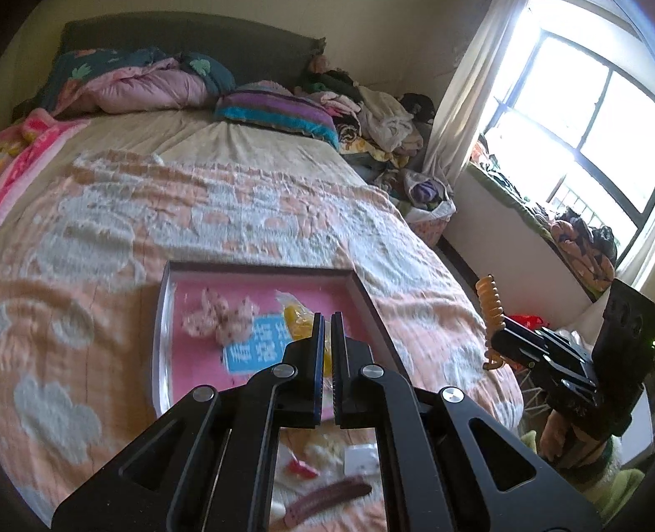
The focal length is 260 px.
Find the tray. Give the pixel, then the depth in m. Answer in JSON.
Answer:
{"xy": [161, 328], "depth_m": 0.252}

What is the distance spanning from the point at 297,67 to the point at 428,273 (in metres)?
1.809

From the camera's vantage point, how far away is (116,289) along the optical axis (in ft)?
0.869

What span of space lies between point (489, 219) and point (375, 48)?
1.748 m

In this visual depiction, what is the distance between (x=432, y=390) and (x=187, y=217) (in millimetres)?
526

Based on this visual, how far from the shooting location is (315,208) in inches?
25.03

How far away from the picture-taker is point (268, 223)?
1.688 ft

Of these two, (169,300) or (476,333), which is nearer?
(169,300)

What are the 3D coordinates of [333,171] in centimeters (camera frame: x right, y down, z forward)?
(2.1, -34.1, 88.3)

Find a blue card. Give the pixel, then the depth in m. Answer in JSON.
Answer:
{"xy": [258, 348], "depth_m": 0.304}

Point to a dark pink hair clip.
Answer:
[327, 500]

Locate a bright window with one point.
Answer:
(577, 120)

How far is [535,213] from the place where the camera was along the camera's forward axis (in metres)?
1.257

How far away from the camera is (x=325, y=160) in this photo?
94.7 centimetres

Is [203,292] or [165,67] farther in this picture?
[165,67]

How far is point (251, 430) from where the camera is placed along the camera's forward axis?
0.051 meters

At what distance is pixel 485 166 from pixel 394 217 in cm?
146.4

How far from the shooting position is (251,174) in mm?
631

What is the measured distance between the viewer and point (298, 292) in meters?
0.402

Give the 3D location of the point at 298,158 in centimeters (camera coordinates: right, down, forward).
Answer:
(-10.4, -38.1, 85.4)

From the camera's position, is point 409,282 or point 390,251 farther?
point 390,251

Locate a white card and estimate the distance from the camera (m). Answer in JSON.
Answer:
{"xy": [360, 461], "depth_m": 0.242}

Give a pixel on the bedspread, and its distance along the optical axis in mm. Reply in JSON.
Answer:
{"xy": [252, 203], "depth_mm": 542}
